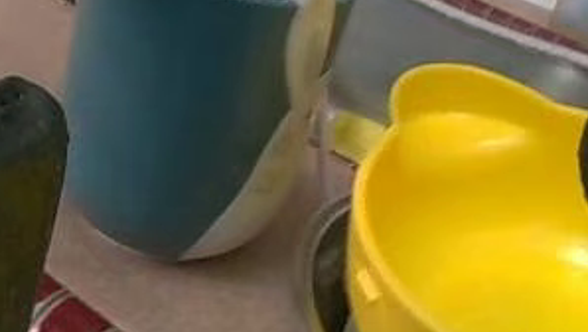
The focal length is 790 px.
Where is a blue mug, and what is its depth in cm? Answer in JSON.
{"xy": [196, 78], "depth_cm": 20.7}
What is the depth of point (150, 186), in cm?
22.5
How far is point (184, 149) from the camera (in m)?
0.217
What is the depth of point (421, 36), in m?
0.641
